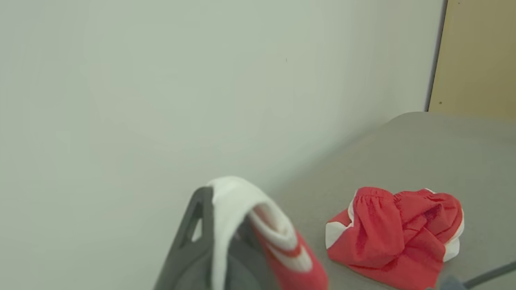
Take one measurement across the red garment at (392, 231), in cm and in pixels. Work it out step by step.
Physical size ≈ 12.7 cm
Endpoints: (375, 280), (408, 191)
Apparent size = sqrt((408 - 375)^2 + (280 - 191)^2) = 95 px
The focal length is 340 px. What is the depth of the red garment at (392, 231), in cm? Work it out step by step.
Depth = focal length * physical size / apparent size = 340 * 12.7 / 95 = 45.5 cm
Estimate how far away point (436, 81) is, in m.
1.594
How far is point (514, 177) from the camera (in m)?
0.661
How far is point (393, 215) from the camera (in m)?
0.435
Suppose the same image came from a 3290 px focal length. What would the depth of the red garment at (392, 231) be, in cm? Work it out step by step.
Depth = focal length * physical size / apparent size = 3290 * 12.7 / 95 = 439.8 cm
